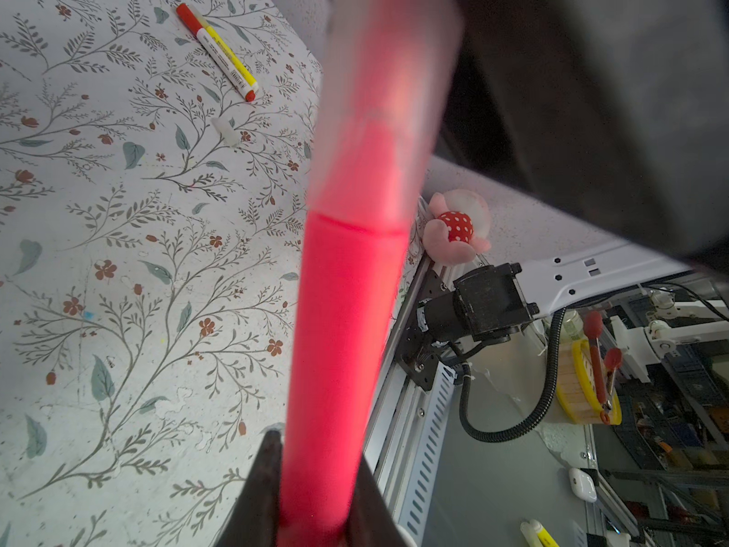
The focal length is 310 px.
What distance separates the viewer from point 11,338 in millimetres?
172

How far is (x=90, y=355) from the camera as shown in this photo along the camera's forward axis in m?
0.200

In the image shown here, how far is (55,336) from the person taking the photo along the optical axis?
0.189 m

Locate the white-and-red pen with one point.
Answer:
(189, 16)

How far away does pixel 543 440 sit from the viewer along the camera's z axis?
2.100ft

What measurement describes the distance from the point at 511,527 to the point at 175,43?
0.772 meters

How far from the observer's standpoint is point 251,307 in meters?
0.309

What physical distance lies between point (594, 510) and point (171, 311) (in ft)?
2.746

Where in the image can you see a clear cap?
(383, 119)

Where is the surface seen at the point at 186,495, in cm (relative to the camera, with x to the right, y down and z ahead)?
(-13.6, 16.0, 21.6)

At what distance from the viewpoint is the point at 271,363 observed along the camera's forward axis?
30.2cm

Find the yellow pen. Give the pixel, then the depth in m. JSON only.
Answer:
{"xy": [231, 64], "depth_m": 0.397}

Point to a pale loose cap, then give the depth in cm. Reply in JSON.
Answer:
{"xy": [226, 130], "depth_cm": 36.9}

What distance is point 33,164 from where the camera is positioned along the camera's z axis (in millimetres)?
212

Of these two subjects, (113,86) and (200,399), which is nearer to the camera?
(200,399)

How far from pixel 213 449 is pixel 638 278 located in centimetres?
44.4

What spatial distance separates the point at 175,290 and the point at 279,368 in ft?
0.413

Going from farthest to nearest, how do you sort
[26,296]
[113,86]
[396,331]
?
[396,331] > [113,86] > [26,296]

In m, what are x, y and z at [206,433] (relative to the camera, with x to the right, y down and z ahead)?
(-0.133, 0.126, 0.240)

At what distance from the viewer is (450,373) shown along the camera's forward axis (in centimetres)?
51.0

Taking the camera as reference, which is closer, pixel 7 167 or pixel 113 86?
pixel 7 167
